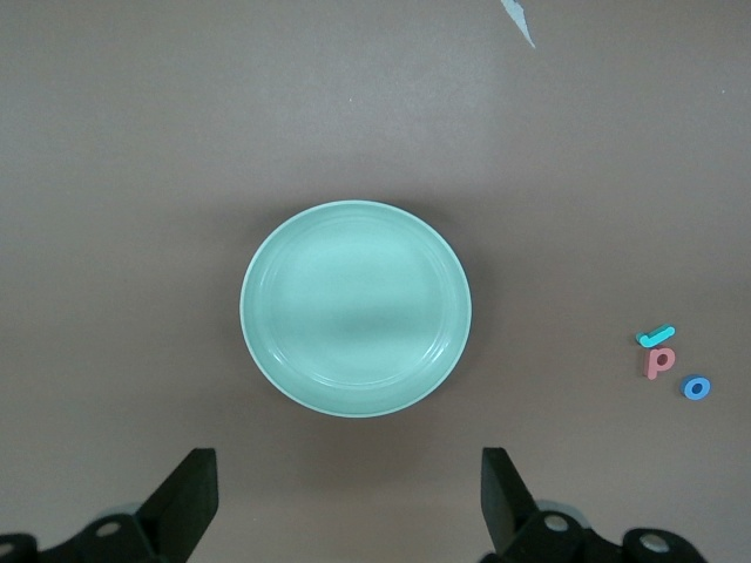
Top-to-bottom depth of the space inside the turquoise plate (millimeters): 21
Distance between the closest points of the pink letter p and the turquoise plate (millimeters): 180
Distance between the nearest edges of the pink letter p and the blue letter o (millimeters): 24
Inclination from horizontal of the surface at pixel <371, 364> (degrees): 5
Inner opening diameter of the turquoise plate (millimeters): 187
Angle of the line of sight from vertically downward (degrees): 16
